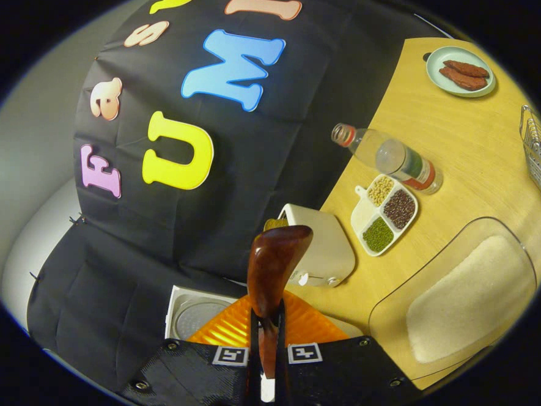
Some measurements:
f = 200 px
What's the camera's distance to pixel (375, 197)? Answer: Roughly 41.5 centimeters
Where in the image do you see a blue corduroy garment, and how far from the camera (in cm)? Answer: Blue corduroy garment not found
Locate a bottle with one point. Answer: (392, 159)
